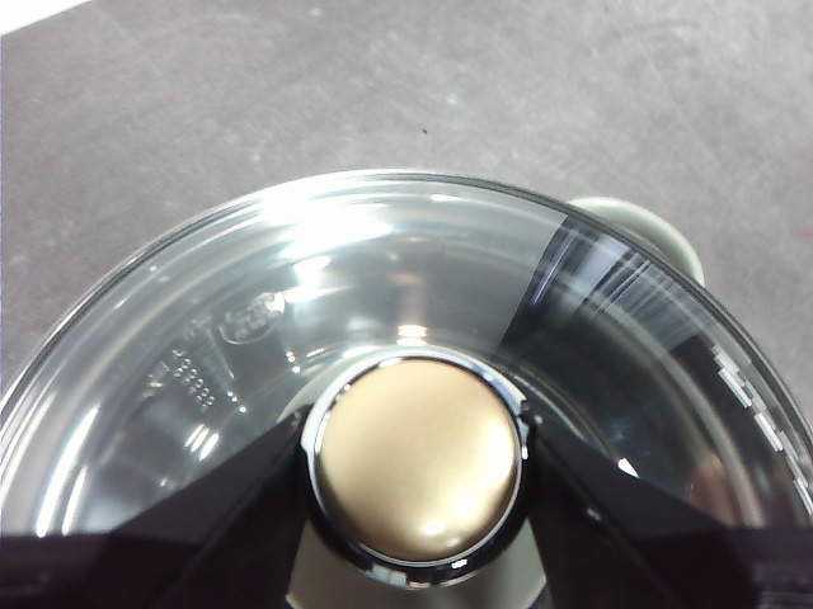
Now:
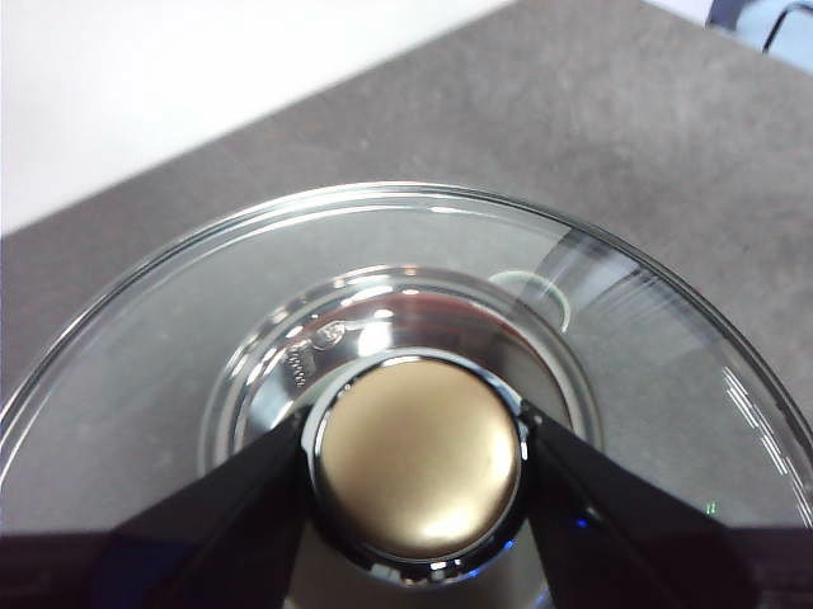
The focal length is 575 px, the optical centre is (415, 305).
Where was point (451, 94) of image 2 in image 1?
out of view
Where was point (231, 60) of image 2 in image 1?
out of view
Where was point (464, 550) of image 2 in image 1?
moved
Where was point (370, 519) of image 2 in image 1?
moved
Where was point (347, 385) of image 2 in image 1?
moved
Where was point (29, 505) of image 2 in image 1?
out of view
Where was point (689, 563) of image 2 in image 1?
on the gripper
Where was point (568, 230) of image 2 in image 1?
moved
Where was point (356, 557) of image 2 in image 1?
on the gripper
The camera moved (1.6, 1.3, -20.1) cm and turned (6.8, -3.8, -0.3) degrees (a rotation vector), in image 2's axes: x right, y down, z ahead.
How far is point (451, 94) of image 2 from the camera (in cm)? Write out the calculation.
In image 1: out of view, so can't triangulate
Depth ≈ 80.9 cm
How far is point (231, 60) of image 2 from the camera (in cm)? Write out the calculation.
In image 1: out of view, so can't triangulate
Depth ≈ 68.4 cm
